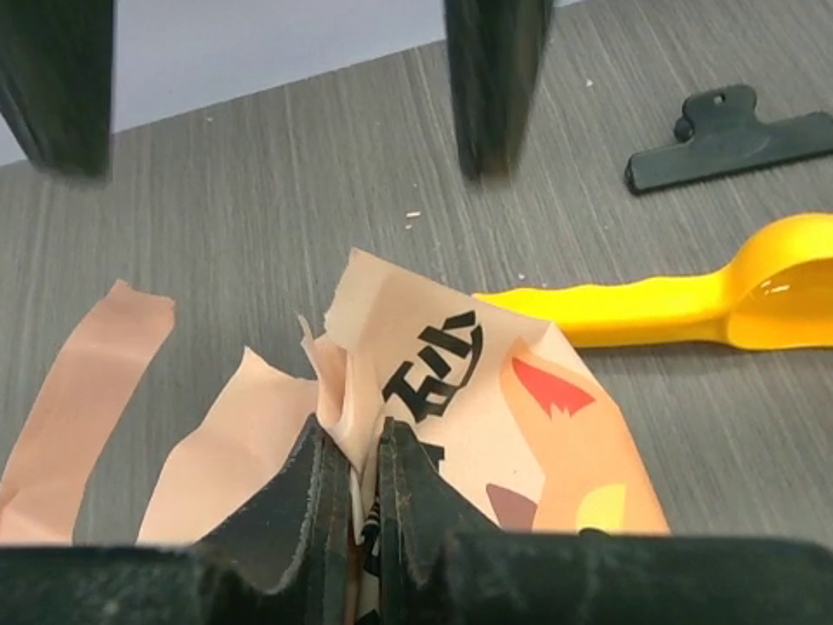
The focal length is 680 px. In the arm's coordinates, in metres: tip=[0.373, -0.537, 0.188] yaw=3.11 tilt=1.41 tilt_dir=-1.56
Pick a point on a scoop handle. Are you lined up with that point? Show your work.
Scoop handle: pixel (655, 311)
Going straight down, the gripper lands at: (361, 434)
Gap right in the image ≈ 0.093 m
Gap up in the image ≈ 0.099 m
Image right, in the arm's axes = (cos(yaw), sin(yaw)) = (cos(3.11), sin(3.11)) = (-1.000, 0.032)
Image up, in the arm's axes = (-sin(yaw), cos(yaw)) = (-0.032, -1.000)
Move = gap right × image right + gap up × image up = 0.093 × (-1.000, 0.032) + 0.099 × (-0.032, -1.000) = (-0.096, -0.096) m
Goal = tip + move = (0.373, -0.537) + (-0.096, -0.096) = (0.277, -0.633) m
Distance to move = √((-0.096)² + (-0.096)²) = 0.136 m
Lined up (within 0.02 m)? 0.136 ≥ 0.02, so no
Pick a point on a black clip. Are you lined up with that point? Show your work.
Black clip: pixel (719, 131)
Going straight down, the gripper lands at: (361, 434)
Gap right in the image ≈ 0.148 m
Gap up in the image ≈ 0.209 m
Image right, in the arm's axes = (cos(yaw), sin(yaw)) = (cos(3.11), sin(3.11)) = (-1.000, 0.032)
Image up, in the arm's axes = (-sin(yaw), cos(yaw)) = (-0.032, -1.000)
Move = gap right × image right + gap up × image up = 0.148 × (-1.000, 0.032) + 0.209 × (-0.032, -1.000) = (-0.155, -0.204) m
Goal = tip + move = (0.373, -0.537) + (-0.155, -0.204) = (0.218, -0.741) m
Distance to move = √((-0.155)² + (-0.204)²) = 0.256 m
Lined up (within 0.02 m)? 0.256 ≥ 0.02, so no
